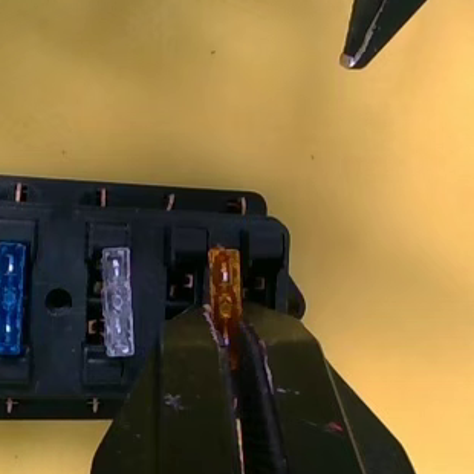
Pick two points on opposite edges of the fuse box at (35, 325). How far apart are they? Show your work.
Actual size ≈ 4.8 cm
Opposite edges: (35, 179), (35, 418)
Size in pixels = 418 − 179 = 239 px
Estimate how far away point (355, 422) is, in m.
0.068
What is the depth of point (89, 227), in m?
0.109
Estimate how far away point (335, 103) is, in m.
0.148
